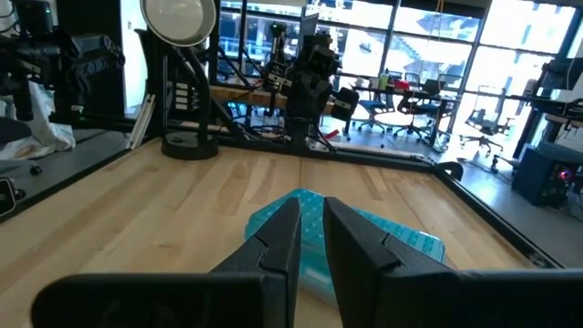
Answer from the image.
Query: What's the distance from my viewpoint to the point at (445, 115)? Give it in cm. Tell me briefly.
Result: Looking through the camera, the point at (445, 115) is about 390.3 centimetres away.
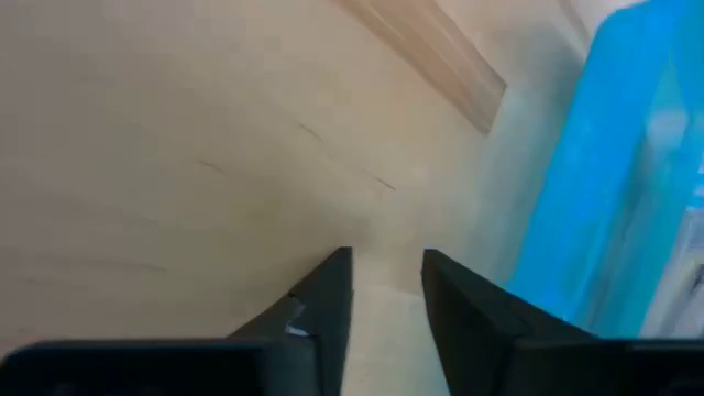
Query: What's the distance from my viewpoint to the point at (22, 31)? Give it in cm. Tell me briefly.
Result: Looking through the camera, the point at (22, 31) is about 6.3 centimetres away.
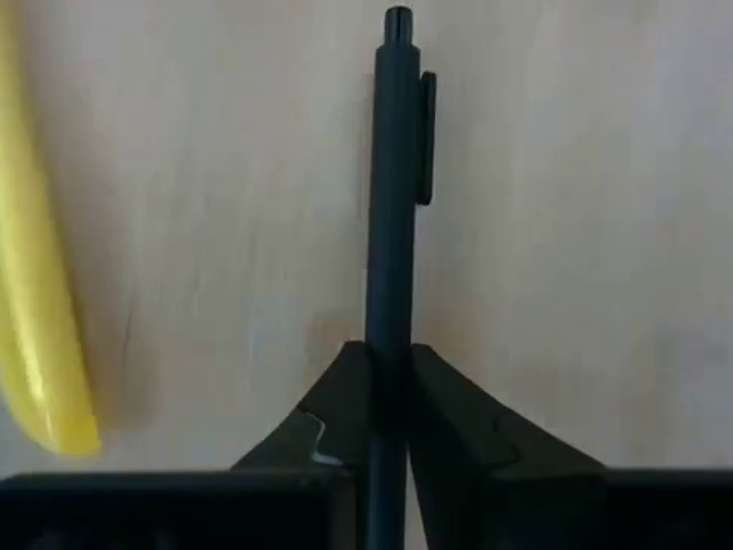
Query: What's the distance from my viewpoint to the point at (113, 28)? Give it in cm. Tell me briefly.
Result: Looking through the camera, the point at (113, 28) is about 12.2 centimetres away.
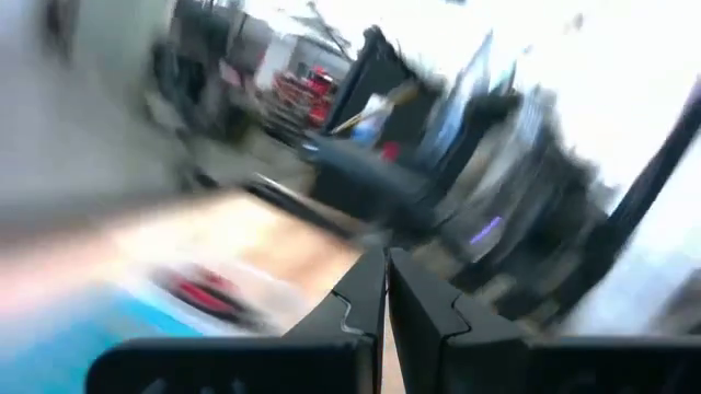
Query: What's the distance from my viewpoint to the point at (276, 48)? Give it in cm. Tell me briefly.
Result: Looking through the camera, the point at (276, 48) is about 314.9 centimetres away.
